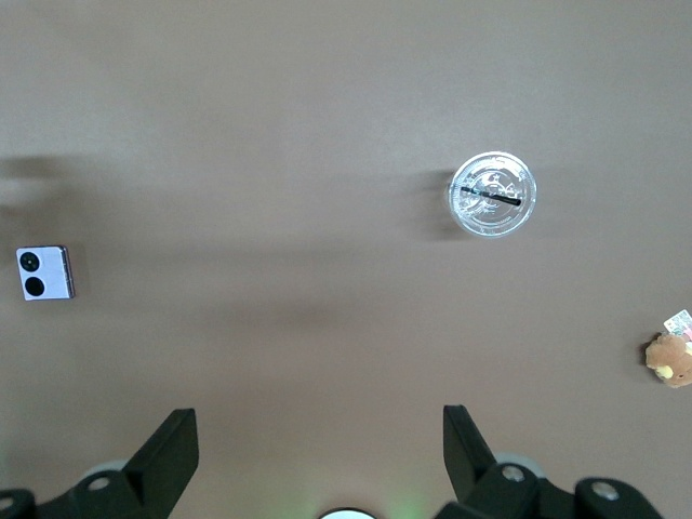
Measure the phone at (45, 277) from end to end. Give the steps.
Real span ≈ 8.4 cm
Endpoints: (40, 247), (49, 299)
Apparent span = √((49 − 40)² + (299 − 247)²) = 53 px
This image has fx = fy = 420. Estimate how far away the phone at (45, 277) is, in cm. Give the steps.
Depth = focal length × real span ÷ apparent span = 420 × 8.4 ÷ 53 = 66.6 cm
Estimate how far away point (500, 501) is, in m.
0.094
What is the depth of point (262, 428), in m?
0.702
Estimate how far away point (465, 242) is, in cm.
62.4
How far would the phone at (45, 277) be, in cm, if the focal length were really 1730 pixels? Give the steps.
Depth = focal length × real span ÷ apparent span = 1730 × 8.4 ÷ 53 = 274.2 cm
